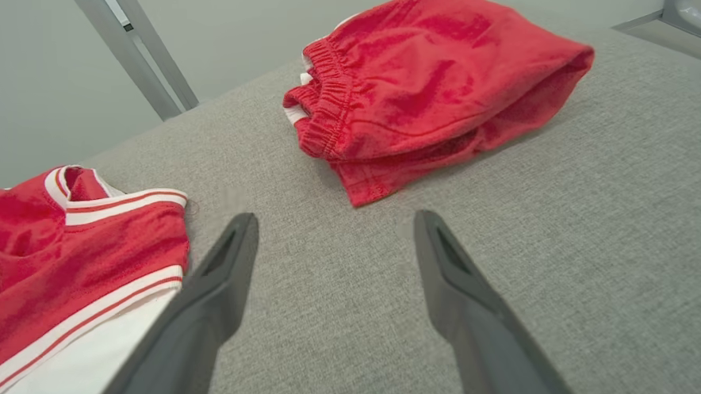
Quick one: depth of the point at (48, 304) in cm? Number only. 21.2
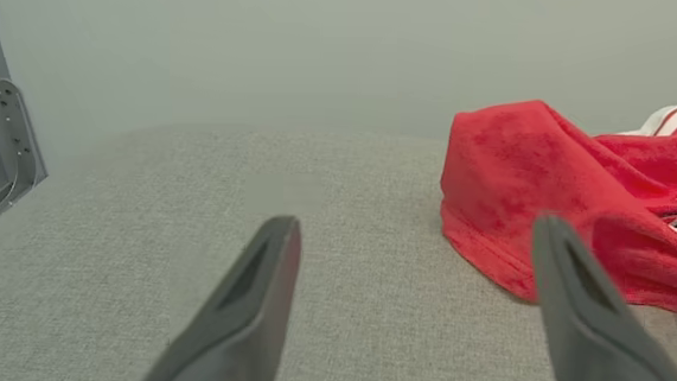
Quick one: depth of the point at (149, 316) in cm? Number only. 30.2
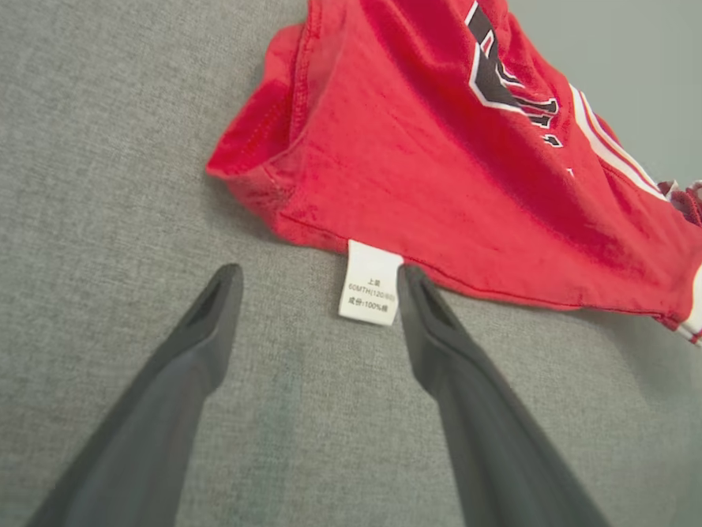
Quick one: depth of the point at (422, 247) in cm? Number only. 18.1
